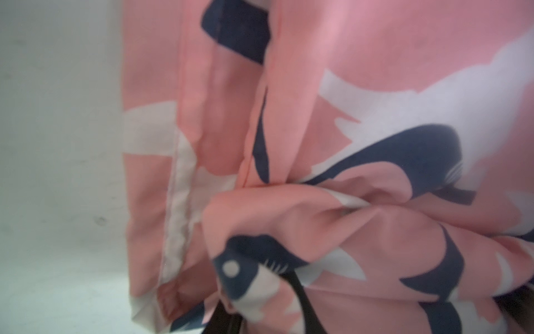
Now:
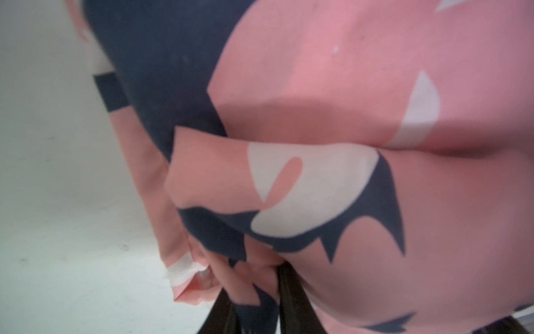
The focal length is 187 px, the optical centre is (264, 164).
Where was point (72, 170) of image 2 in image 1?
[44, 99]
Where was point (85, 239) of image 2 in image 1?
[46, 205]
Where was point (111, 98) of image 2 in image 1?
moved
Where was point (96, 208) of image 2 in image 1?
[70, 161]
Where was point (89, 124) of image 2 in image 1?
[83, 32]
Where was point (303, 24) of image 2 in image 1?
out of view
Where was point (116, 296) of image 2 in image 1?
[78, 289]
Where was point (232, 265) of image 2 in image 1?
moved
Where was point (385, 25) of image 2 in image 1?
out of view
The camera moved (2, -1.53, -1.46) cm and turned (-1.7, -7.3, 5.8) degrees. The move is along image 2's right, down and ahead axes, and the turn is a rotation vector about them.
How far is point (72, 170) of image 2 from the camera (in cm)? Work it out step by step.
Match in image 1: (44, 99)
Lens distortion: small
With the camera's turn undone = (44, 99) rotated by (1.7, 7.3, -5.8) degrees = (87, 120)
Shift in y = 120 - 170 = -50 px
Pixels from centre = 120 - 164 = -44 px
Depth = (focal length * move down - pixels from centre * move ahead) / shift = (187 * (-1.53) - (-44) * (-1.46)) / (-50) = (-286.11 - 64.24) / (-50) = -350.35 / (-50) = 7.0 cm
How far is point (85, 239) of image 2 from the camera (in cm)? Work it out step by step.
Match in image 1: (46, 205)
Lens distortion: small
With the camera's turn undone = (46, 205) rotated by (1.7, 7.3, -5.8) degrees = (100, 213)
Shift in y = 213 - 239 = -26 px
Pixels from centre = 213 - 164 = 49 px
Depth = (focal length * move down - pixels from centre * move ahead) / shift = (187 * (-1.53) - 49 * (-1.46)) / (-26) = (-286.11 - (-71.54)) / (-26) = -214.57 / (-26) = 8.3 cm
